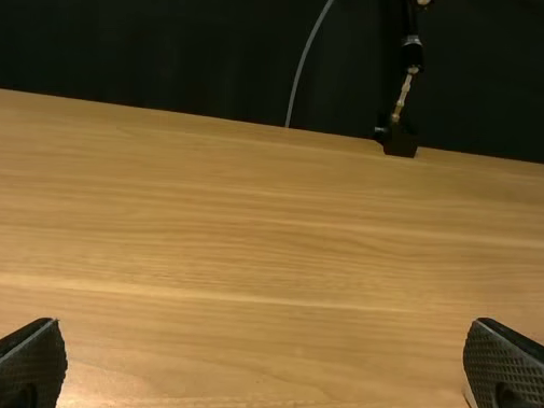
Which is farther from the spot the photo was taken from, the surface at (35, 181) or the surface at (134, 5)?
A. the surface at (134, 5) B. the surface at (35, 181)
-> A
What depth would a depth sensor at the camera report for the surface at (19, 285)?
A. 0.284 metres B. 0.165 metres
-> A
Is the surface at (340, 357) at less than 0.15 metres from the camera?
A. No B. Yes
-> A
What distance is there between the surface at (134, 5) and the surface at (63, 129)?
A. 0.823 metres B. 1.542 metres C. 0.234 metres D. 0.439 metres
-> C
